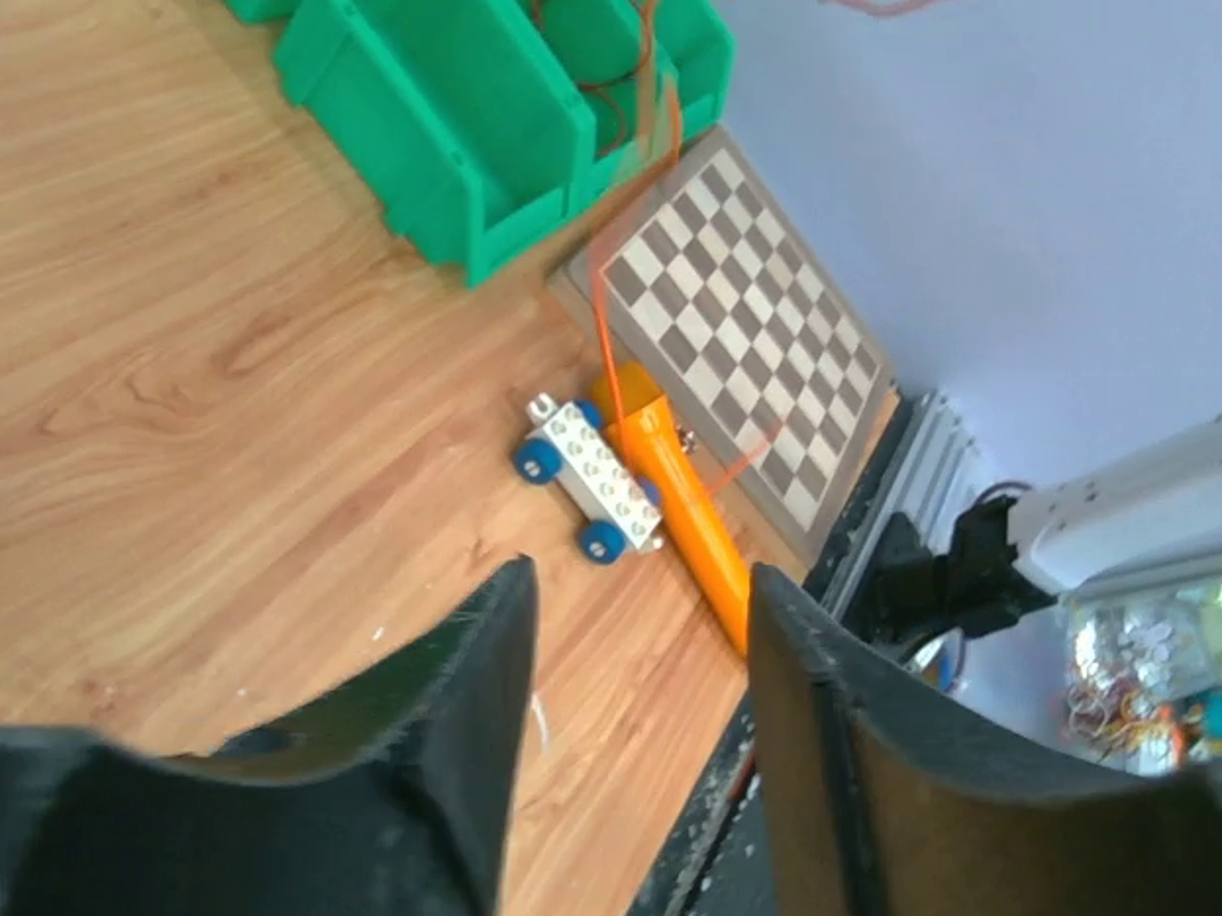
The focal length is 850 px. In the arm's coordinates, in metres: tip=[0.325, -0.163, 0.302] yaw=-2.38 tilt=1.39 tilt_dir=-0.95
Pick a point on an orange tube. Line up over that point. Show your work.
Orange tube: pixel (652, 452)
Where the gripper would land: (212, 755)
Error right in the picture ≈ 0.214 m
Error up in the picture ≈ 0.206 m
Picture right, in the arm's axes = (cos(yaw), sin(yaw)) = (cos(-2.38), sin(-2.38)) = (-0.724, -0.690)
Picture up, in the arm's axes = (-sin(yaw), cos(yaw)) = (0.690, -0.724)
Move = error right · picture right + error up · picture up = 0.214 · (-0.724, -0.690) + 0.206 · (0.690, -0.724) = (-0.013, -0.297) m
Target = tip + move = (0.325, -0.163) + (-0.013, -0.297) = (0.312, -0.460) m
Length of the move = √((-0.013)² + (-0.297)²) = 0.297 m
Lined up before moving (within 0.02 m)? 0.297 ≥ 0.02, so no
